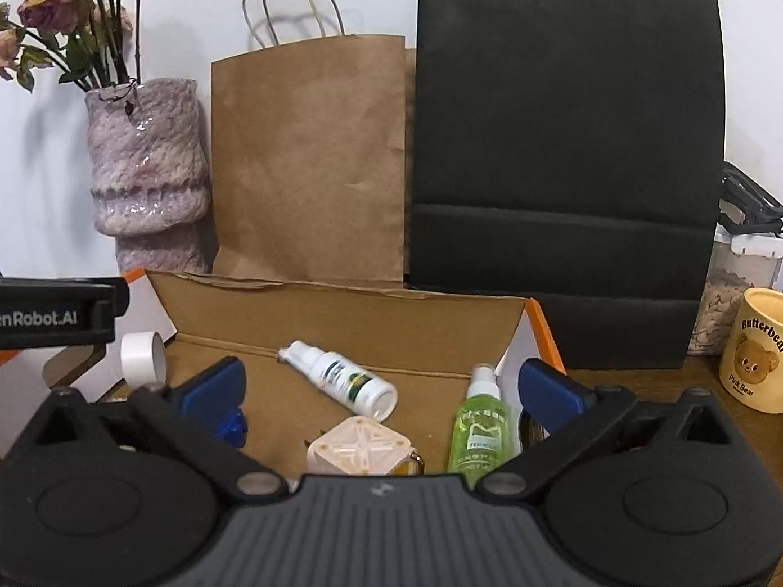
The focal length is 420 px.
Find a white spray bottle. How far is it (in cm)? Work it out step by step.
Location: (339, 379)
Endpoints: (327, 394), (350, 359)
Size in the image = sqrt((350 - 327)^2 + (394 - 359)^2) = 42 px
Real size ≈ 2.9 cm
Distance from the camera = focal length * real size / size in the image = 420 * 2.9 / 42 = 29.0 cm
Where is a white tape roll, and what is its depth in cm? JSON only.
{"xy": [142, 358], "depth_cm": 25.9}
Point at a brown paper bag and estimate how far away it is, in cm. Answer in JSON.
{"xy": [310, 160], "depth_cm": 35.7}
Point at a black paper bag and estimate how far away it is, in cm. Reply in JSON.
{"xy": [568, 160], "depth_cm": 27.9}
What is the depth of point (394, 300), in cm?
30.0
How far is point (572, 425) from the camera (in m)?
0.07
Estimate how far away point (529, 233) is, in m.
0.30
